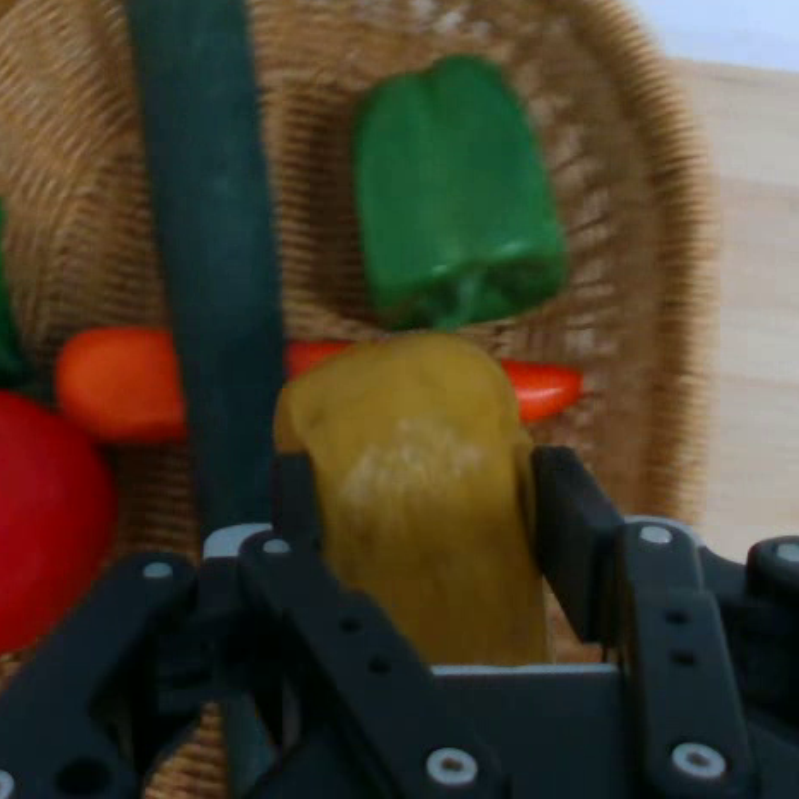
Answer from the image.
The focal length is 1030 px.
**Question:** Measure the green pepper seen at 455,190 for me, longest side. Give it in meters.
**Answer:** I make the green pepper seen at 455,190 about 0.082 m.

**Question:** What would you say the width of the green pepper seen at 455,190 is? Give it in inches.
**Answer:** Maybe 2.3 in.

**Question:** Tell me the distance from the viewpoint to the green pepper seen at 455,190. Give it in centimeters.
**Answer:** 31.2 cm, roughly.

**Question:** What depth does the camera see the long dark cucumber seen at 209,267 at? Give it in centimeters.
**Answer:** It's roughly 30.4 cm from the lens.

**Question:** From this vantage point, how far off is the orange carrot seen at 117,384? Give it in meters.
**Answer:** Maybe 0.339 m.

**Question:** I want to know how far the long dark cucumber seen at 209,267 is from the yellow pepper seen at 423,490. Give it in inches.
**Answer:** Close to 5.3 in.

